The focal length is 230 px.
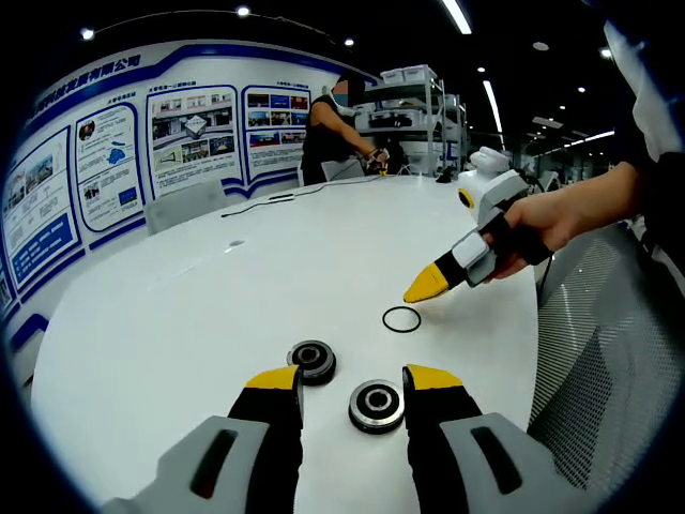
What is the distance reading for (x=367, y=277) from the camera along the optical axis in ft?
1.091

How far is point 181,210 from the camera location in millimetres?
801

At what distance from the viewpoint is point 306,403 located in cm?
15.8

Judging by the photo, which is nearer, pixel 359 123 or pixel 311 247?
pixel 311 247

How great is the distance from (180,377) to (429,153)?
2.495m

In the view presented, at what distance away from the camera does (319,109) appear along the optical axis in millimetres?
1260

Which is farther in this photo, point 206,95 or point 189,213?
point 206,95

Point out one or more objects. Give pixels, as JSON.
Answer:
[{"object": "person", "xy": [331, 134]}, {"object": "loose black rubber ring", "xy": [400, 318]}]

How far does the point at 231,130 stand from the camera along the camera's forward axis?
1720 mm

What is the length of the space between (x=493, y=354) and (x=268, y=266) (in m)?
0.364

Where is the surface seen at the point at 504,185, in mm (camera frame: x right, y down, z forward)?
(155, -77, 179)

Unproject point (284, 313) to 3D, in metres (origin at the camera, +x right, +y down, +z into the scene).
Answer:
(-0.080, 0.062, 0.265)

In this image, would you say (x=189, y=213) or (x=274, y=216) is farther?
(x=189, y=213)

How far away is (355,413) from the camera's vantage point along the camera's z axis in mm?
133

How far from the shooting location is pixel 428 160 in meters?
2.161

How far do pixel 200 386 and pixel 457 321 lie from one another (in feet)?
0.927

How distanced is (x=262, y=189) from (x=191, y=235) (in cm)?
185.7

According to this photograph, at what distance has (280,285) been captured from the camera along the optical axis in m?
0.324
